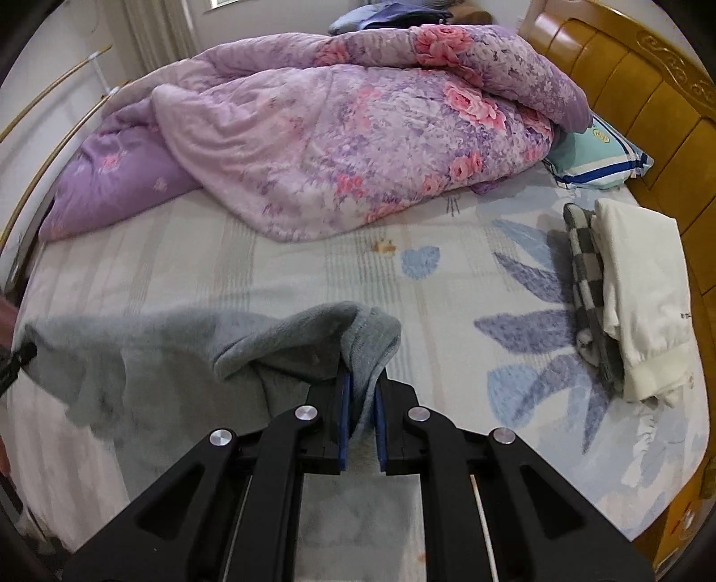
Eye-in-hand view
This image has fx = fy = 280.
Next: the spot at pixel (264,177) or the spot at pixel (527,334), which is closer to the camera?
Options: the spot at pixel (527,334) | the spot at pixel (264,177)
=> the spot at pixel (527,334)
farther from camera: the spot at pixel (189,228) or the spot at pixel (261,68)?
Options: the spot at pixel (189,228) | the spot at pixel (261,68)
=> the spot at pixel (261,68)
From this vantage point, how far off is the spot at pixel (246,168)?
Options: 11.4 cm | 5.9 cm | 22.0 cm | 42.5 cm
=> 42.5 cm
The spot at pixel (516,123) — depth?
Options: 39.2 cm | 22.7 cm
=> 39.2 cm
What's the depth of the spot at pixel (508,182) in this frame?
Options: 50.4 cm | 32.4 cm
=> 50.4 cm
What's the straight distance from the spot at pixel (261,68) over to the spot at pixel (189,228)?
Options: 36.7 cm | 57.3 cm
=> 57.3 cm
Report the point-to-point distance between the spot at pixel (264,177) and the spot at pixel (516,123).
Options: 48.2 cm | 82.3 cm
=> 48.2 cm
